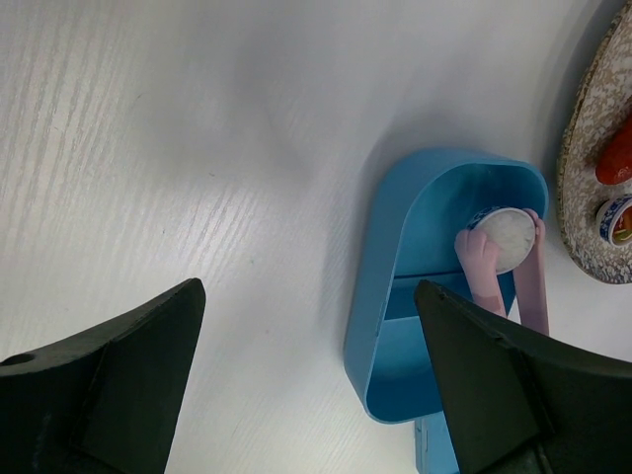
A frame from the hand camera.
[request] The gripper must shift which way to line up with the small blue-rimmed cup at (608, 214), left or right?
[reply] right
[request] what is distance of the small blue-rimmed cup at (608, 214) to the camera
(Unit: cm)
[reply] 28.4 cm
